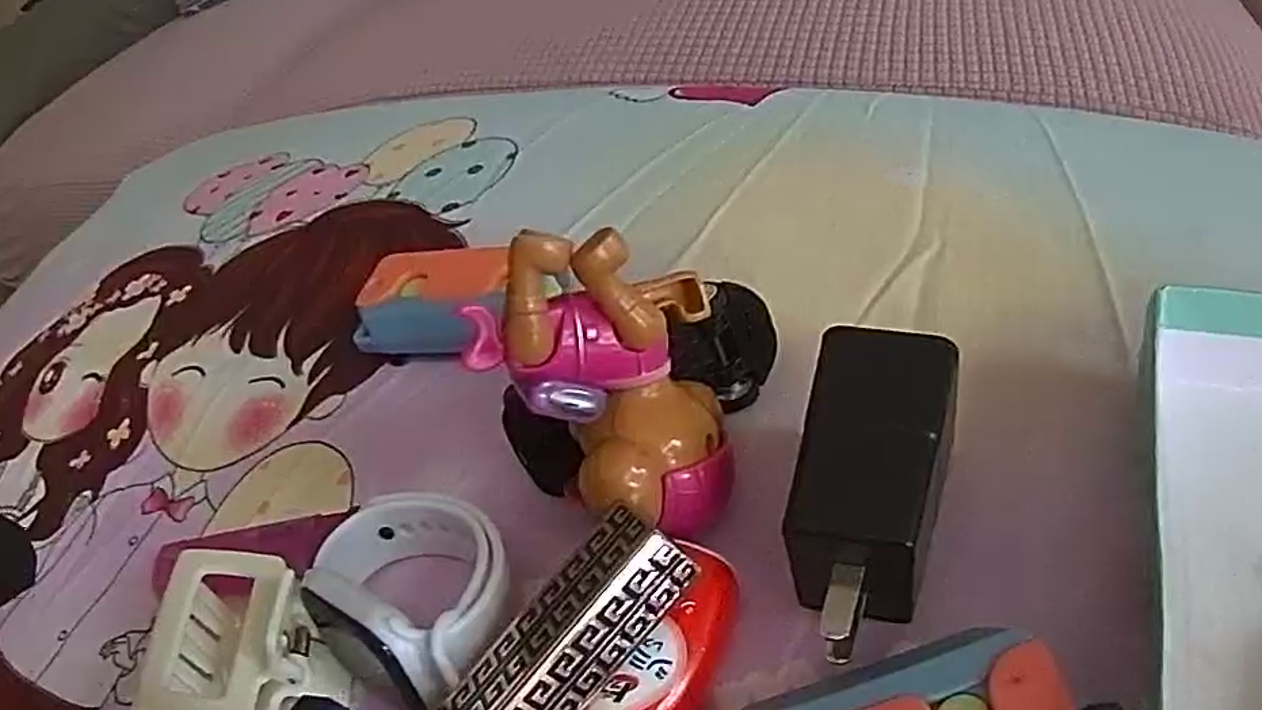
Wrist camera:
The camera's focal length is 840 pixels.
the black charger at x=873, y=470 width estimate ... 2.8 cm.
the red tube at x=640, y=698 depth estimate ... 16.1 cm.
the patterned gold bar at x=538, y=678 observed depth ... 15.2 cm.
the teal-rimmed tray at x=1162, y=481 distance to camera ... 14.7 cm.
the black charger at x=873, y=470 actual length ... 7.0 cm.
